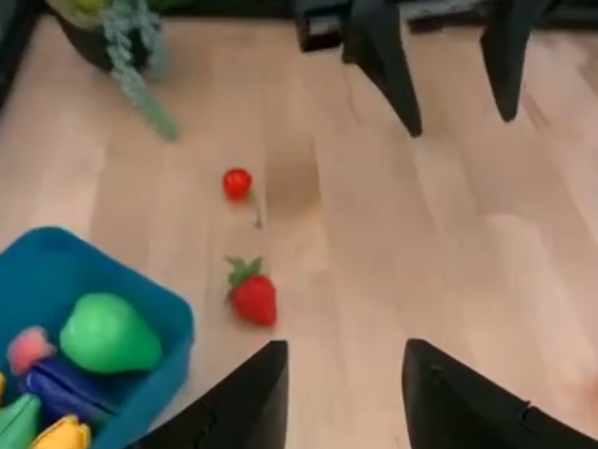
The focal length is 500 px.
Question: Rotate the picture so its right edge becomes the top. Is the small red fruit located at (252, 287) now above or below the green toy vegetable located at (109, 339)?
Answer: above

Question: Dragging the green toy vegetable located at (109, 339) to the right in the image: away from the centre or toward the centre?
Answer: toward the centre

